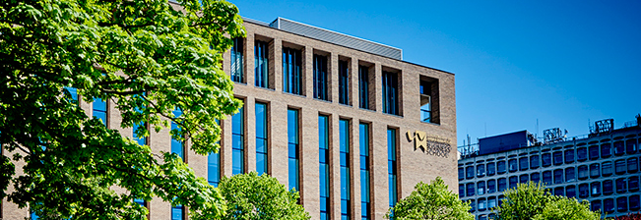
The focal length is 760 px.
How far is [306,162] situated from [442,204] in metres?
11.7

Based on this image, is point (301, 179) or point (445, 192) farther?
point (301, 179)

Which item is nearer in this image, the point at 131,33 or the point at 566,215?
the point at 131,33

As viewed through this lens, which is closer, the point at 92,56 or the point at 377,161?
the point at 92,56

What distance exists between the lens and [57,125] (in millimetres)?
13942

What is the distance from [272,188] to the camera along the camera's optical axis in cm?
3853

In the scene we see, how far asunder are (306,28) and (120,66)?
147ft

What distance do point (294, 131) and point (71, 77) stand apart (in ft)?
131

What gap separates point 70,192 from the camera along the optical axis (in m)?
15.6

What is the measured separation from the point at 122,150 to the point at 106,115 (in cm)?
3056

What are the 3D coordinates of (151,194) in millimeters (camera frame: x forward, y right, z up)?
(14728, -3309, -1665)

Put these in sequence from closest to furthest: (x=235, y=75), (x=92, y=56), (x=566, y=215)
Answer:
(x=92, y=56), (x=566, y=215), (x=235, y=75)

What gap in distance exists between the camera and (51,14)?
12706mm

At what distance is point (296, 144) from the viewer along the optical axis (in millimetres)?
52920

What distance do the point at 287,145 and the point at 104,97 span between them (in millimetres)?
37235

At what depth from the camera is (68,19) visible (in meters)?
13.4

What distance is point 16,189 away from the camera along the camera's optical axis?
15.9 metres

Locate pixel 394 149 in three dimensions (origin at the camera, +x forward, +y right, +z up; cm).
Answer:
(5885, 562, -305)

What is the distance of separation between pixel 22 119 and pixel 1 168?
2920 millimetres

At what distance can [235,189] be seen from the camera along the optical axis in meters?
38.4

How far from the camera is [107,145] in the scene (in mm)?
14016

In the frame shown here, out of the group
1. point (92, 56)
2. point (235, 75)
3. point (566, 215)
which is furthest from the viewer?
point (235, 75)

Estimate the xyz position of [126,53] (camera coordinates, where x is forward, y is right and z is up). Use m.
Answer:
(13.71, -3.53, 1.03)
